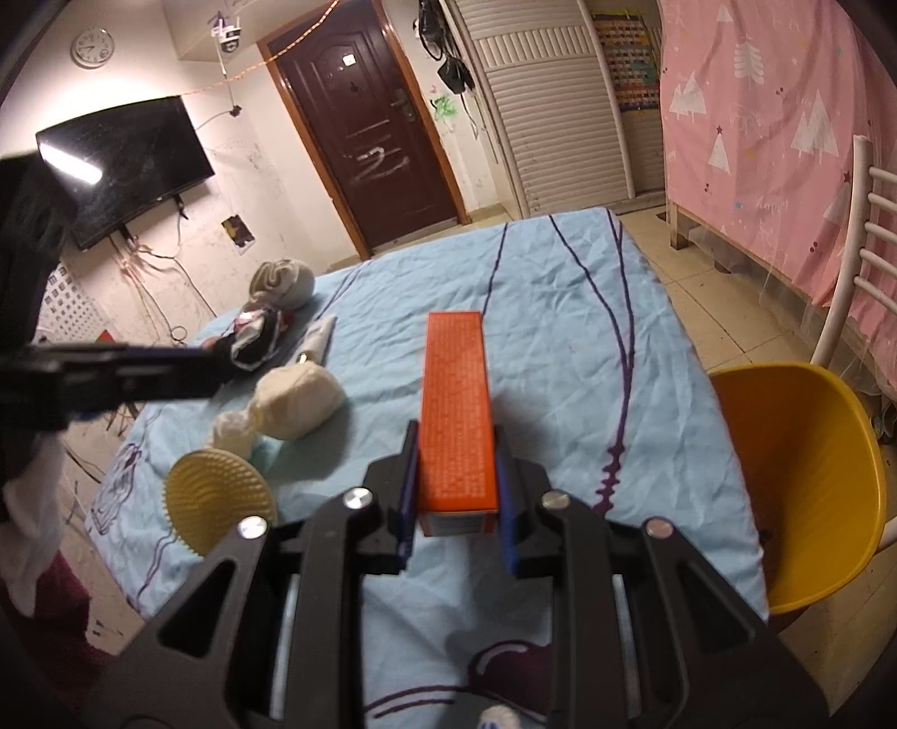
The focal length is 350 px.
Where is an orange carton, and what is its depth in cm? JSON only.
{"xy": [459, 492], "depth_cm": 9.3}
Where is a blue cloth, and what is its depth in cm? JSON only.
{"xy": [596, 381], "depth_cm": 15.1}
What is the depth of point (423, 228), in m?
2.551
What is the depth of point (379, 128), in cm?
203.5
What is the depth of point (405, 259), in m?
0.319
